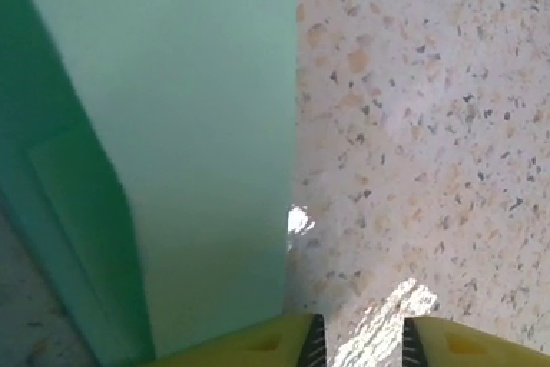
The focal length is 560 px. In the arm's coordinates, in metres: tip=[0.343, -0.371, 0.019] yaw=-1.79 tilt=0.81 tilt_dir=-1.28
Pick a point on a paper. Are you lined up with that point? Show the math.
Paper: pixel (169, 38)
Going straight down, the gripper lands at: (327, 323)
Gap right in the picture ≈ -0.028 m
Gap up in the picture ≈ 0.049 m
Picture right, in the arm's axes = (cos(yaw), sin(yaw)) = (cos(-1.79), sin(-1.79)) = (-0.217, -0.976)
Picture up, in the arm's axes = (-sin(yaw), cos(yaw)) = (0.976, -0.217)
Move = gap right · picture right + gap up · picture up = -0.028 · (-0.217, -0.976) + 0.049 · (0.976, -0.217) = (0.054, 0.017) m
Goal = tip + move = (0.343, -0.371) + (0.054, 0.017) = (0.397, -0.354) m
Length of the move = √(0.054² + 0.017²) = 0.057 m
Lined up (within 0.02 m)? 0.057 ≥ 0.02, so no
